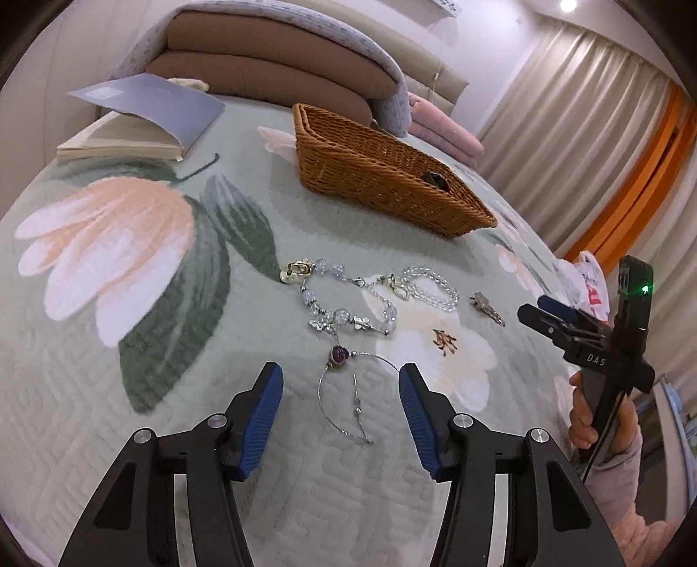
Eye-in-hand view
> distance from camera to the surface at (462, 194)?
37.9 centimeters.
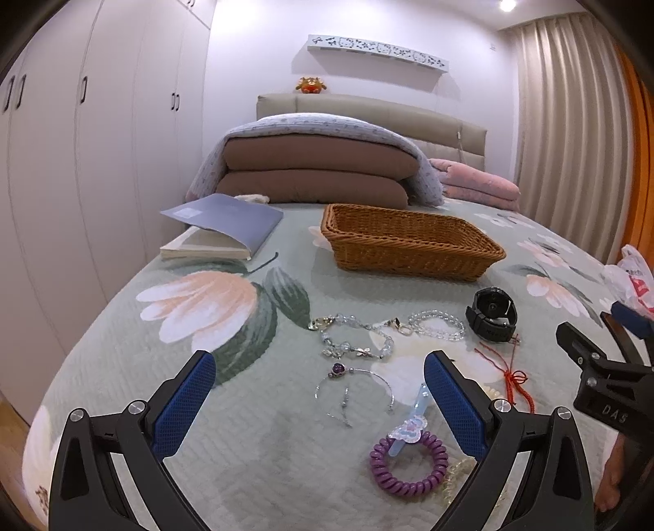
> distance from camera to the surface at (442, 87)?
155.1 centimeters.
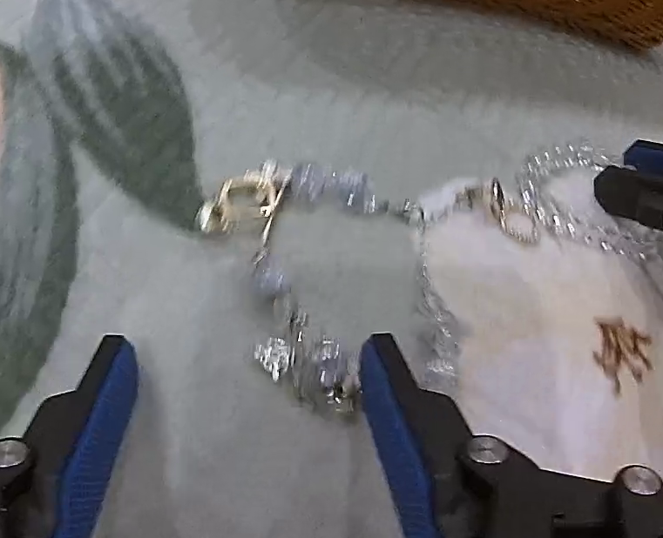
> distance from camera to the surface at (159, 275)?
13.2 centimeters.
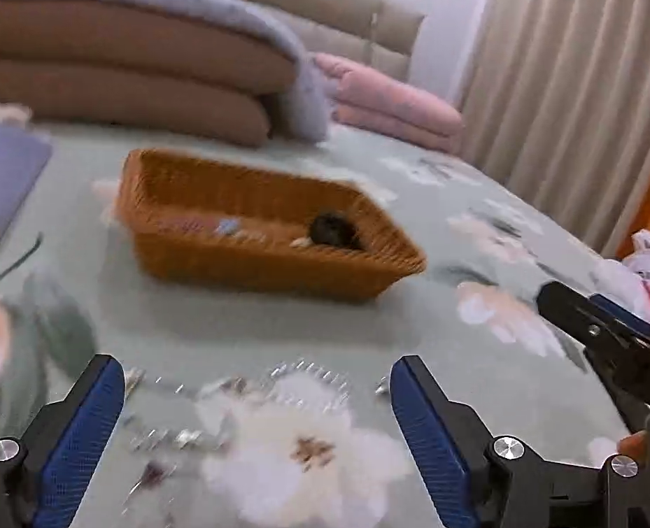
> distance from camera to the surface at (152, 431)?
22.2 centimeters.
